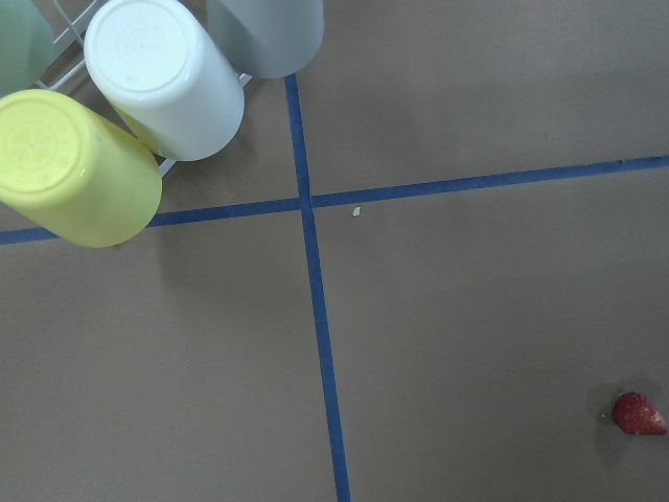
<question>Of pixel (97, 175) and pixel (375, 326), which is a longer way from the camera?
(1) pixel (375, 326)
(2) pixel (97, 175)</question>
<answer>(1)</answer>
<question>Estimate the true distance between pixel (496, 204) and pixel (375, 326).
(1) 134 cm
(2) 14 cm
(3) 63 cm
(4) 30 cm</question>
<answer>(2)</answer>
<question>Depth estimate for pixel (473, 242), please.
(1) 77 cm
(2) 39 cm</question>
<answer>(2)</answer>
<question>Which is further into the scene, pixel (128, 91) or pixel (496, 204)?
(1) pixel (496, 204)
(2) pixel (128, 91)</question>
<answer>(1)</answer>
